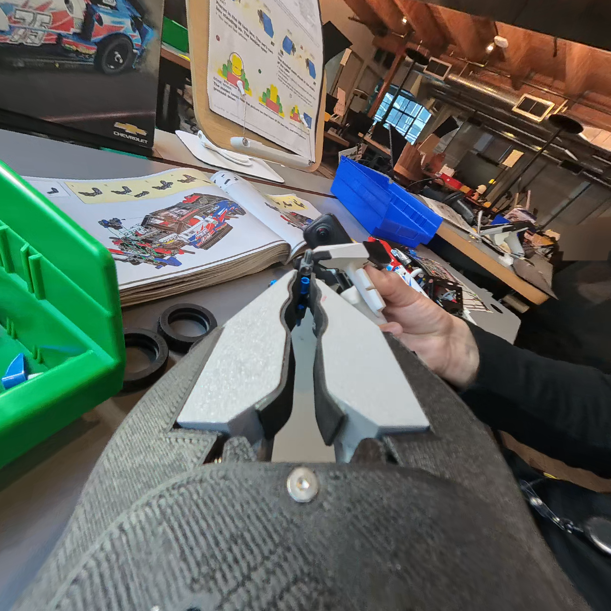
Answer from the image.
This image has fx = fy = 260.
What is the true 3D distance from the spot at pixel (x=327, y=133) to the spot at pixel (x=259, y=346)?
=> about 253.9 cm
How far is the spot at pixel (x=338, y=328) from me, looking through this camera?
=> about 9.5 cm
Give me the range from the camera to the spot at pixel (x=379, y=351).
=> about 8.6 cm
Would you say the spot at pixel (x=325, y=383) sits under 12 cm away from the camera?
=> yep
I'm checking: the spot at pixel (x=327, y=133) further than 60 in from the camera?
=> yep
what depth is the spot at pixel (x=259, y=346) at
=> about 8.8 cm
